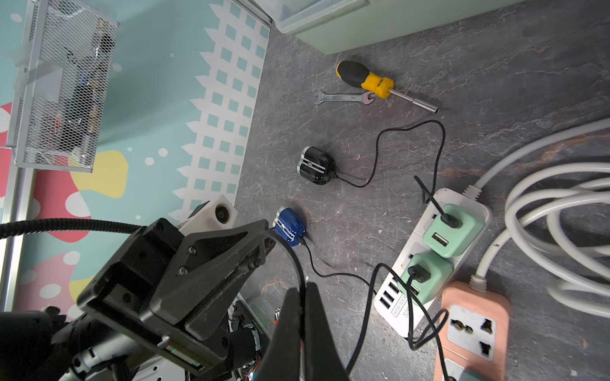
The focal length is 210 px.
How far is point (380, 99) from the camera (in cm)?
33.1
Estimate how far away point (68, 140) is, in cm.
36.0
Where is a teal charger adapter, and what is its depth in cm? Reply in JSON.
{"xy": [448, 240], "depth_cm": 18.1}
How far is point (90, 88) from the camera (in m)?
0.364
